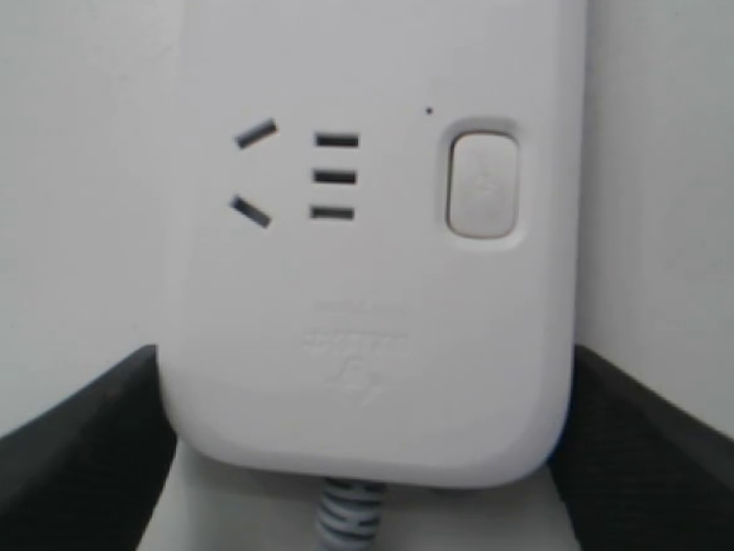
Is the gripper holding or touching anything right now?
It appears to be holding a white power strip between its dark fingers.

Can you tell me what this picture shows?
A white power strip with one set of socket slots, a push button and a grey cord is seen up close against a pale surface, with dark gripper fingers on either side.

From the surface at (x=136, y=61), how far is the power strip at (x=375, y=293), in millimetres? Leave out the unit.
80

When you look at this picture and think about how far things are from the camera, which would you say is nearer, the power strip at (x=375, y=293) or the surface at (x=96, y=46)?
power strip at (x=375, y=293)

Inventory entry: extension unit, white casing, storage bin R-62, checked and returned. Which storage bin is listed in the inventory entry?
Bin R-62

